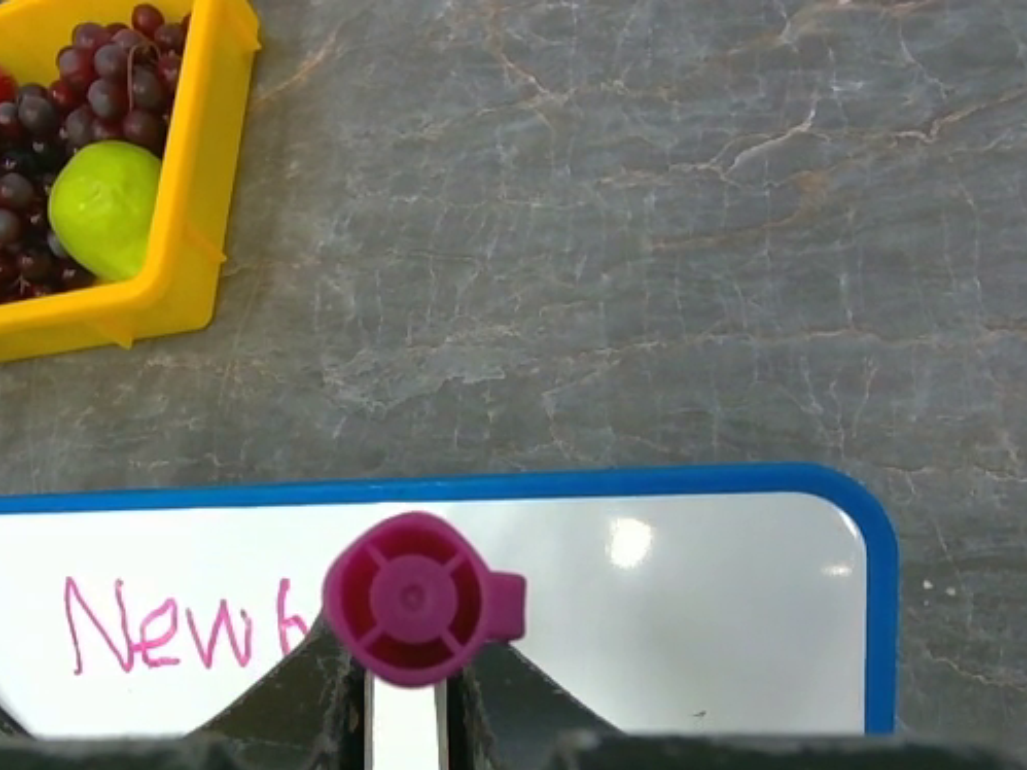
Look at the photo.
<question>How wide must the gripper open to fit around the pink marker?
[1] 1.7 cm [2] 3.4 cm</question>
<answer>1</answer>
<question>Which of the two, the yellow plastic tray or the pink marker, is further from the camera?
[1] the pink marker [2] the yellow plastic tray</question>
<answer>2</answer>
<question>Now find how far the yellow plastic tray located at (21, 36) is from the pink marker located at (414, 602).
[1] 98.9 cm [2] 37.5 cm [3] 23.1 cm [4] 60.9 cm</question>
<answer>4</answer>
